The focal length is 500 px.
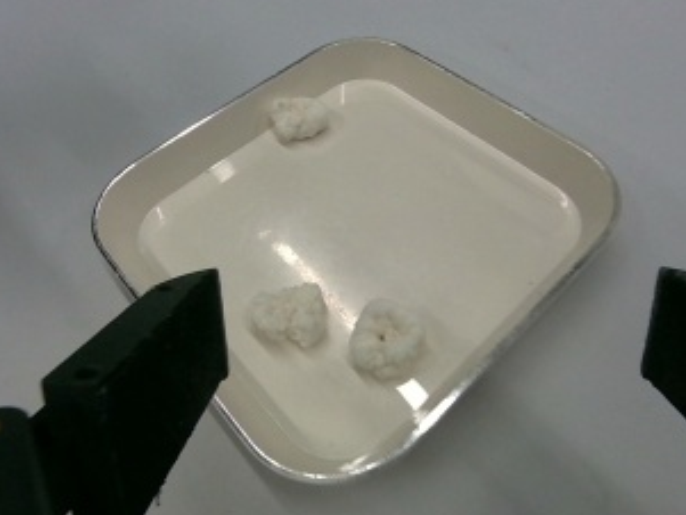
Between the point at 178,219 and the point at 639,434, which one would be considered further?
the point at 178,219

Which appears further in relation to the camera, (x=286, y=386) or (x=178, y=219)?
(x=178, y=219)

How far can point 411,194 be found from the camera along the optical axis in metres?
0.194

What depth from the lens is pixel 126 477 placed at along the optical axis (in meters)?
0.065

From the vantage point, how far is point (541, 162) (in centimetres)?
18.6

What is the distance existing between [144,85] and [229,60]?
44 millimetres

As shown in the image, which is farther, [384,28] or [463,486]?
[384,28]

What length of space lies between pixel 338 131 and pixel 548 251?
0.105 m

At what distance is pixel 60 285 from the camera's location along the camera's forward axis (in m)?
0.197

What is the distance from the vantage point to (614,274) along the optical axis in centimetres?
16.6

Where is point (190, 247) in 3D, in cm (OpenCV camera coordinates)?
(-5.8, -0.4, 19.6)

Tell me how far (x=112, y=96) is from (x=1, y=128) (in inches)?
2.13

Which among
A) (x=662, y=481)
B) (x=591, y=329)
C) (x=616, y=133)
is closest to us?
(x=662, y=481)

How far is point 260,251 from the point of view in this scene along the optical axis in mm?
190

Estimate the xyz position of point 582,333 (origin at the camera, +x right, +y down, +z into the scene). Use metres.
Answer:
(0.079, 0.025, 0.156)

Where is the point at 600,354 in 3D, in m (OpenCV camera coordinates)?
(0.083, 0.031, 0.151)

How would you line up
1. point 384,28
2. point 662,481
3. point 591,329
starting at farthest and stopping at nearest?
point 384,28
point 591,329
point 662,481

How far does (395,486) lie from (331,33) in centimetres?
22.4

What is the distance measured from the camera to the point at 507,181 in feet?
0.627

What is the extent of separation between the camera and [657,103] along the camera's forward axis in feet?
0.674

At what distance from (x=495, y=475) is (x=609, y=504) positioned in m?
0.031

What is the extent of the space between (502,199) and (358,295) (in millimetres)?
68

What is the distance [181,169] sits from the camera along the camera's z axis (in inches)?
8.32
